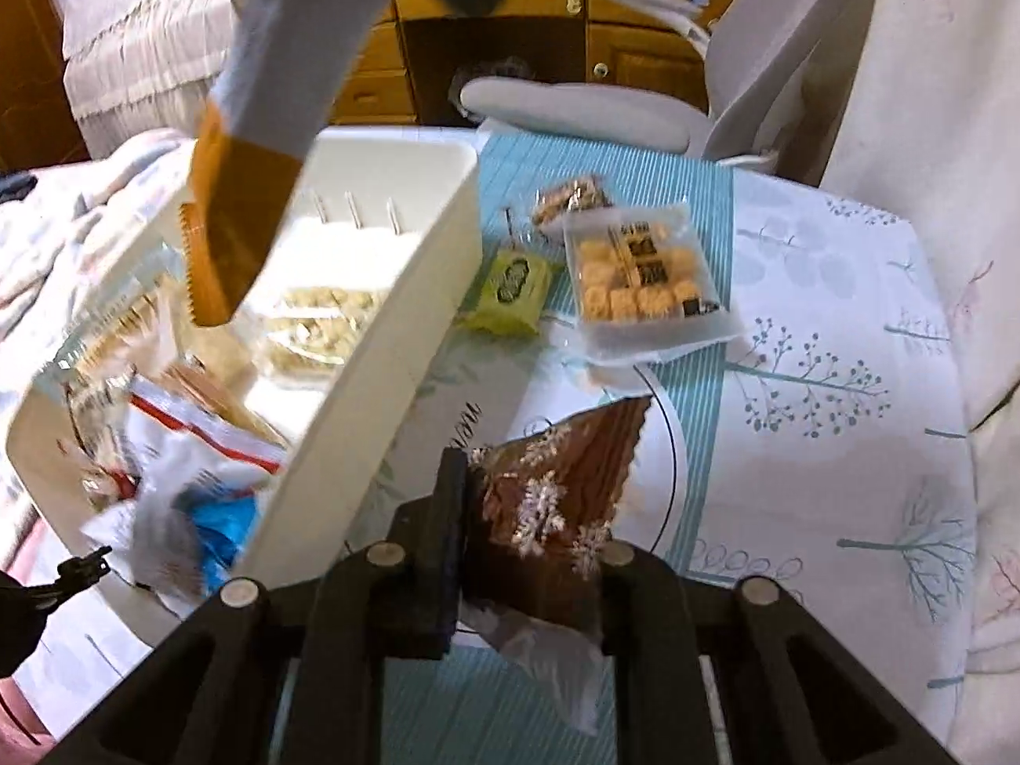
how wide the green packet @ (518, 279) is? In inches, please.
Approx. 1.6 in
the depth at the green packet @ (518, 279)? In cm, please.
Approx. 30.5 cm
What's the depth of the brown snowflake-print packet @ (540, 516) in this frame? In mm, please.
Approx. 86 mm
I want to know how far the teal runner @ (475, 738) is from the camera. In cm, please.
Approx. 16.9 cm
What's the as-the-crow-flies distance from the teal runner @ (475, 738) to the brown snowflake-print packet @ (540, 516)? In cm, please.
Approx. 17.8 cm
